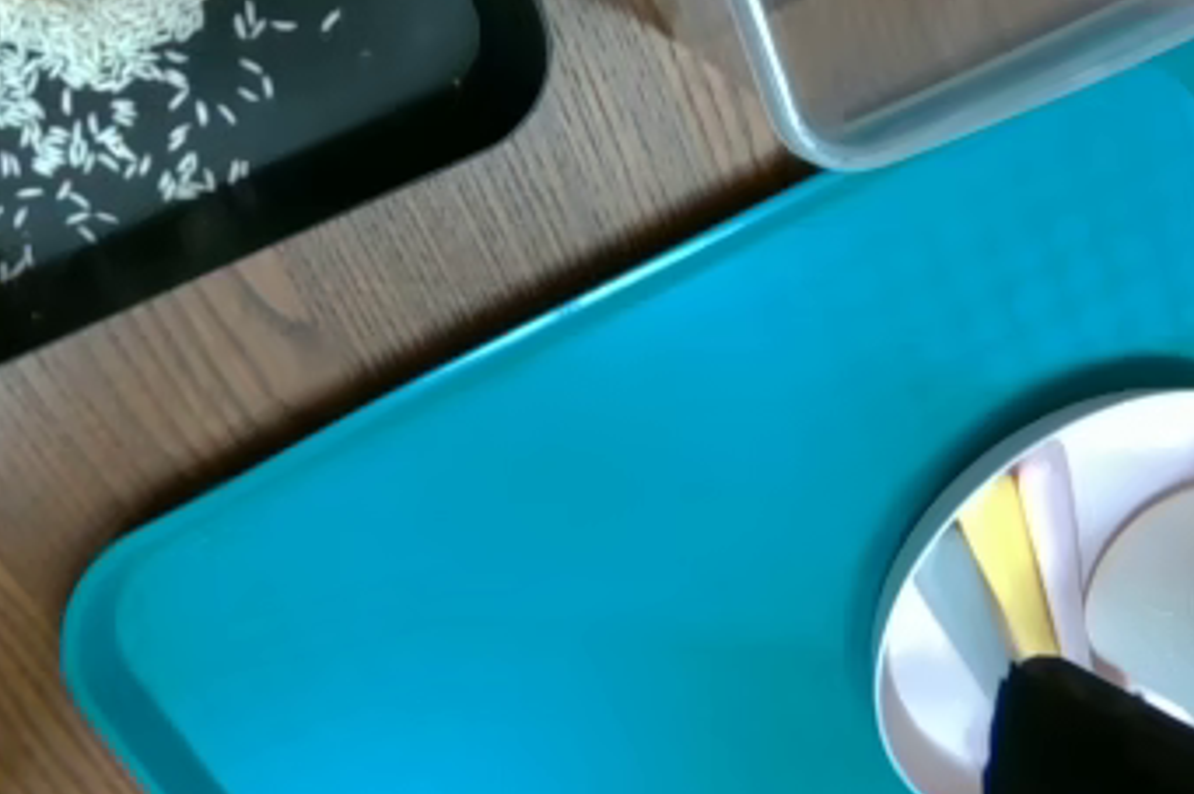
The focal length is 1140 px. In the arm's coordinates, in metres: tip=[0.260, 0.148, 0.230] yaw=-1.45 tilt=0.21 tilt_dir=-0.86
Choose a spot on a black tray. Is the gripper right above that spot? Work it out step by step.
Black tray: at (376, 124)
Going straight down, the gripper lands at: (307, 136)
Offset right in the picture ≈ 0.019 m
Offset up in the picture ≈ 0.004 m
Picture right, in the arm's axes = (cos(yaw), sin(yaw)) = (cos(-1.45), sin(-1.45)) = (0.121, -0.993)
Picture up, in the arm's axes = (-sin(yaw), cos(yaw)) = (0.993, 0.121)
Move = offset right × picture right + offset up × picture up = 0.019 × (0.121, -0.993) + 0.004 × (0.993, 0.121) = (0.006, -0.018) m
Target = tip + move = (0.260, 0.148) + (0.006, -0.018) = (0.266, 0.130) m
Distance to move = √(0.006² + (-0.018)²) = 0.019 m
Lined up (within 0.02 m)? 0.019 < 0.02, so yes
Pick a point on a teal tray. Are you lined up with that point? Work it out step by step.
Teal tray: at (470, 662)
Going straight down, the gripper lands at: (307, 136)
Offset right in the picture ≈ 0.050 m
Offset up in the picture ≈ -0.181 m
Picture right, in the arm's axes = (cos(yaw), sin(yaw)) = (cos(-1.45), sin(-1.45)) = (0.121, -0.993)
Picture up, in the arm's axes = (-sin(yaw), cos(yaw)) = (0.993, 0.121)
Move = offset right × picture right + offset up × picture up = 0.050 × (0.121, -0.993) + (-0.181) × (0.993, 0.121) = (-0.174, -0.072) m
Target = tip + move = (0.260, 0.148) + (-0.174, -0.072) = (0.086, 0.076) m
Distance to move = √((-0.174)² + (-0.072)²) = 0.188 m
Lined up (within 0.02 m)? 0.188 ≥ 0.02, so no
